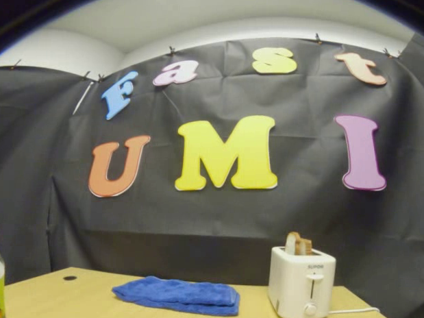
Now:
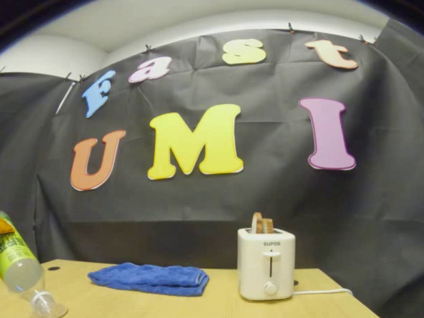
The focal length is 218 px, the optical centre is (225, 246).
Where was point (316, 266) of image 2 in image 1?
[341, 284]
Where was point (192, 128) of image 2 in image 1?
[224, 139]
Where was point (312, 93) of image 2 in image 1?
[345, 109]
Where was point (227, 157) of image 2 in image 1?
[260, 171]
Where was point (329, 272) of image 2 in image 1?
[354, 290]
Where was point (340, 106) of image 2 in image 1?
[373, 125]
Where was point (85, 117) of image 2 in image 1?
[106, 119]
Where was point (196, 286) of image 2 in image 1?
[231, 305]
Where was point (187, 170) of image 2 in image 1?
[218, 183]
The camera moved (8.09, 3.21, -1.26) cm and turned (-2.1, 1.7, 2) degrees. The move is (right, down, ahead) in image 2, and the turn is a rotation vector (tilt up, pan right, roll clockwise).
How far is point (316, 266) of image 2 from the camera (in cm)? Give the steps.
In image 1: (341, 284)
Lens distortion: too large to triangulate
Depth by eye ≈ 70.2 cm
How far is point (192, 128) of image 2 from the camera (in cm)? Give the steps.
In image 1: (224, 139)
Lens distortion: too large to triangulate
Depth by eye ≈ 69.7 cm
